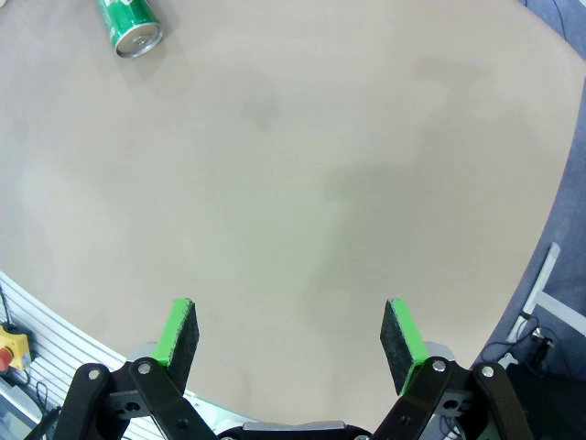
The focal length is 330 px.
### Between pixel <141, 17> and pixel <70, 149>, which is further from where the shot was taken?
Pixel <70, 149>.

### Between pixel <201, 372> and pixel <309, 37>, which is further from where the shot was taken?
Pixel <201, 372>.

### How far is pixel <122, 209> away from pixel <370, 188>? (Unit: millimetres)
263 millimetres.

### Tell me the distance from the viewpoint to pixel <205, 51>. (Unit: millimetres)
302 millimetres.

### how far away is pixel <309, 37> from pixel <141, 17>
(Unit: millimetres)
169 millimetres.

